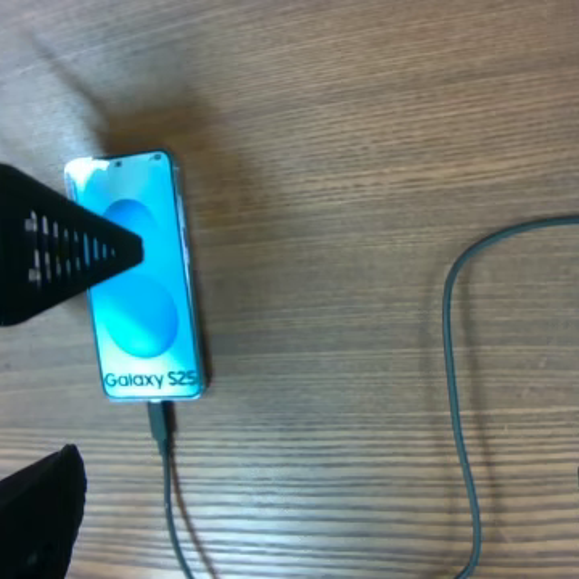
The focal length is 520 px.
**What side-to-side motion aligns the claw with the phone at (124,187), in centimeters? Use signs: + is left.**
12.4

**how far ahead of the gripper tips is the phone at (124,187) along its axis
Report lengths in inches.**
8.9

